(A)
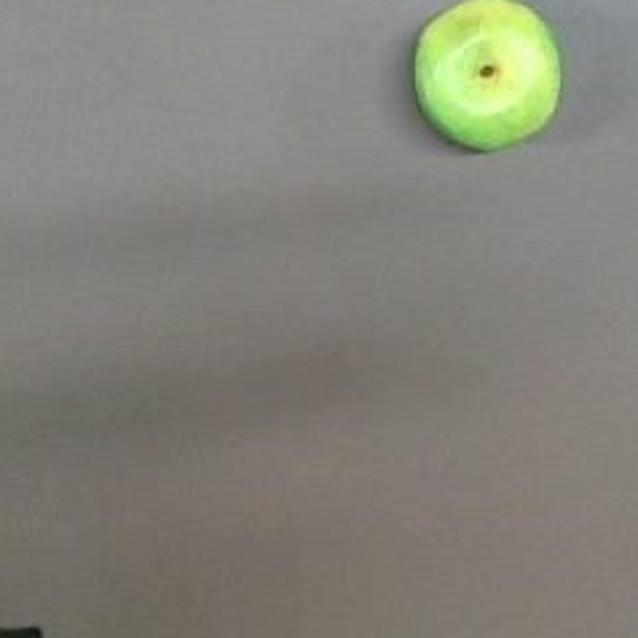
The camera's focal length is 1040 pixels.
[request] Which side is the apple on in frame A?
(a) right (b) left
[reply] (a)
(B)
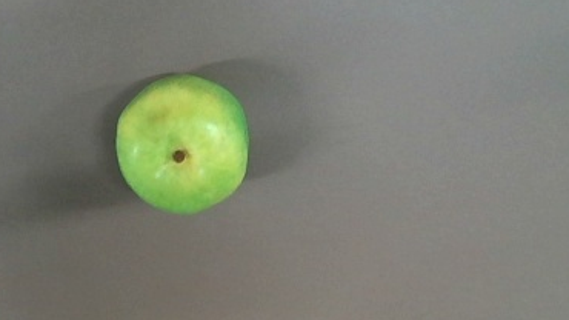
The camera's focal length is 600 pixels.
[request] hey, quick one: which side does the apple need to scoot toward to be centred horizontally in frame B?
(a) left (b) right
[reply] (b)
